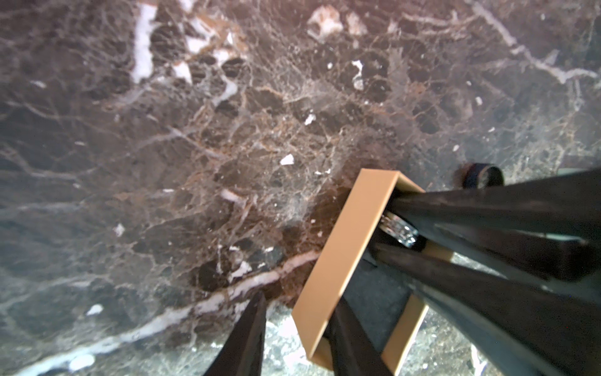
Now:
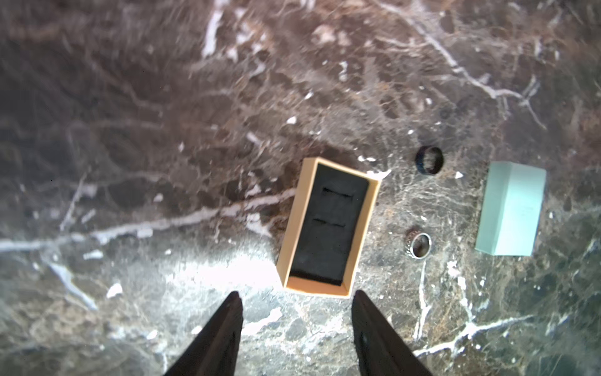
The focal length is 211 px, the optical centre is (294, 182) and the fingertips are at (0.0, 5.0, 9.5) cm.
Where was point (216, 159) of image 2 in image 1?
[178, 236]
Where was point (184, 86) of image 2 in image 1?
[110, 134]
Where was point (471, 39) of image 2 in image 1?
[535, 2]
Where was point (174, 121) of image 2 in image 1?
[101, 193]
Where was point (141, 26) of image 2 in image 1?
[17, 44]
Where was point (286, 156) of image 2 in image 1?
[285, 212]
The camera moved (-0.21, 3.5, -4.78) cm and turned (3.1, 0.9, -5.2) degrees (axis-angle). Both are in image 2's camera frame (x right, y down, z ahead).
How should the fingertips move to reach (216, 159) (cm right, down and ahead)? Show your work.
Same point in image 1: (178, 236)
Lens distortion: small
Without the rotation = (178, 236) rotated by (-3.1, -0.9, 5.2) degrees = (167, 238)
Disparity in y = 238 - 159 = 79 px
Pixels from centre = 238 - 182 = 56 px
Depth = (focal length × move down - pixels from centre × move ahead) / disparity = (211 × 3.5 - 56 × (-4.78)) / 79 = (738.5 - (-267.68)) / 79 = 1006.18 / 79 = 12.7 cm
Right of the camera = (x - centre x) × depth / focal length = (216 - 294) × 12.7 / 211 = -4.7 cm
Down from the camera = (y - centre y) × depth / focal length = (159 - 182) × 12.7 / 211 = -1.4 cm
Offset = (right, down, depth) - fingertips = (-4.7, -1.4, 12.7) - (0.0, 5.0, 9.5) = (-4.7, -6.4, 3.2) cm
Between the fingers? no
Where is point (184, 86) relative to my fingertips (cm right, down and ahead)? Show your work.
Same point in image 1: (110, 134)
Lens distortion: small
Without the rotation = (110, 134) rotated by (-3.1, -0.9, 5.2) degrees = (111, 129)
Disparity in x = 111 - 184 = -73 px
Pixels from centre = 111 - 294 = -183 px
Depth = (focal length × move right - pixels from centre × move ahead) / disparity = (211 × (-0.21) - (-183) × (-4.78)) / (-73) = (-44.31 - 874.74) / (-73) = -919.05 / (-73) = 12.6 cm
Right of the camera ≈ -6.6 cm
Down from the camera ≈ -5.4 cm
Offset = (right, down, depth) - fingertips = (-6.6, -5.4, 12.6) - (0.0, 5.0, 9.5) = (-6.6, -10.4, 3.1) cm
Between the fingers? no
